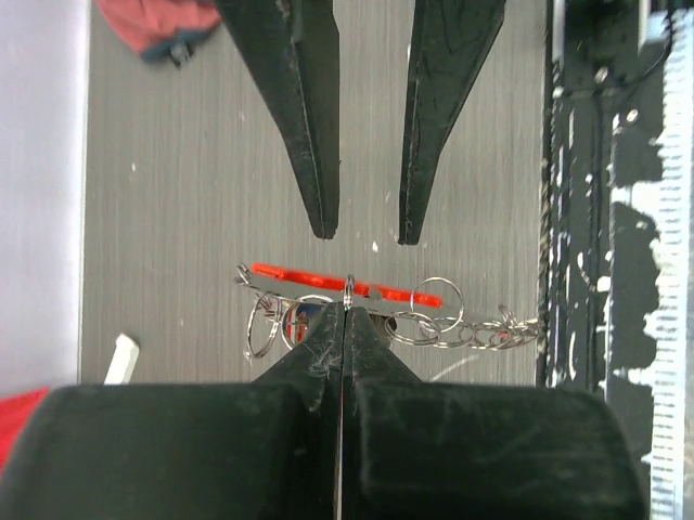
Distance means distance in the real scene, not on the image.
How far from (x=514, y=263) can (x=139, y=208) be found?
557mm

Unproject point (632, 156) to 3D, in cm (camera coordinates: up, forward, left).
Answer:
(11.0, 43.7, -29.7)

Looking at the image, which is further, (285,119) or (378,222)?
(378,222)

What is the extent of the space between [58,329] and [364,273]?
0.53 metres

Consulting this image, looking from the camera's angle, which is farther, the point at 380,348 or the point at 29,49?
the point at 29,49

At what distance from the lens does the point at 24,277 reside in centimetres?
64.5

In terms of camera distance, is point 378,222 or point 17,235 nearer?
point 378,222

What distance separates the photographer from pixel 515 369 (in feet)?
1.56

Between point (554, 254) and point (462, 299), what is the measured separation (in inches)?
4.40

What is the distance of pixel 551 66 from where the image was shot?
468 mm

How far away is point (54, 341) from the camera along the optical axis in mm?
690

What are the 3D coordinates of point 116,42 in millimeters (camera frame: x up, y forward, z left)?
(358, 685, 376)

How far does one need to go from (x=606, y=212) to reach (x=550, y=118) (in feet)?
0.39

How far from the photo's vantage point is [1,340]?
0.62 m

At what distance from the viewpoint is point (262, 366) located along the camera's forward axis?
589mm

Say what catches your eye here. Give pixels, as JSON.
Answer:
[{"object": "chain", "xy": [490, 330]}, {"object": "keyring", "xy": [349, 288]}]

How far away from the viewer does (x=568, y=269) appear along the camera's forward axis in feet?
1.51

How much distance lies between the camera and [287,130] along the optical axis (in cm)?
10.9
